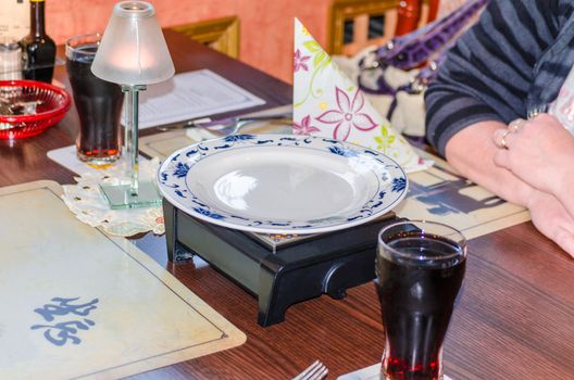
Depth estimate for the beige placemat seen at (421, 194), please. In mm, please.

1668 mm

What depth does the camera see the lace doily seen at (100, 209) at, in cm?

157.6 cm

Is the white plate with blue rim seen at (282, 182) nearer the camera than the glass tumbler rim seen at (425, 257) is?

No

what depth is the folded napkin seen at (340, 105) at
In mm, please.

1685 mm

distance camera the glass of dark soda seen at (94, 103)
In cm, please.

168.8 cm

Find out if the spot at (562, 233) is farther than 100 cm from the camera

Yes

